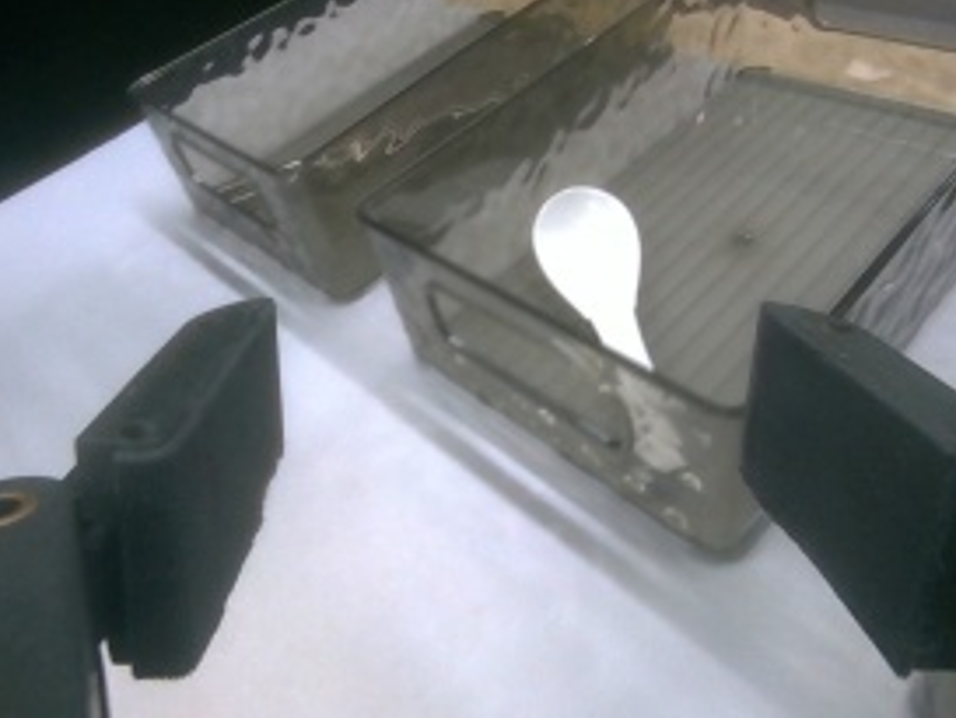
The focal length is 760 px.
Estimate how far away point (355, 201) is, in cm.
32.5
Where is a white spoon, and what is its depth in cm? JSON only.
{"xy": [586, 236], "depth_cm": 31.5}
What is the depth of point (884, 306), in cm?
22.2
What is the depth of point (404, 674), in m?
0.226
